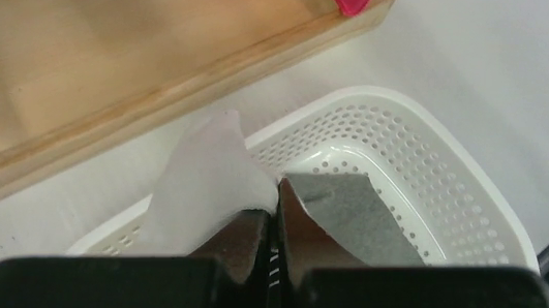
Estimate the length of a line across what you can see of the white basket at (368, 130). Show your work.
True size ≈ 22.3 cm
Edges: (299, 109), (533, 250)
Apparent size = √((533 − 299)² + (250 − 109)²) = 273 px
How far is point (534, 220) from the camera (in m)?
0.433
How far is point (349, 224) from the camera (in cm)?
37.6
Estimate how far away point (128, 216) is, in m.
0.283
